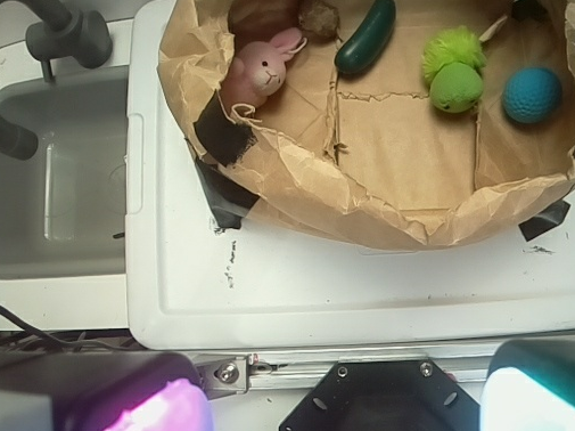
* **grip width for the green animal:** 43 mm
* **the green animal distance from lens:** 260 mm
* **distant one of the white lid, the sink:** the sink
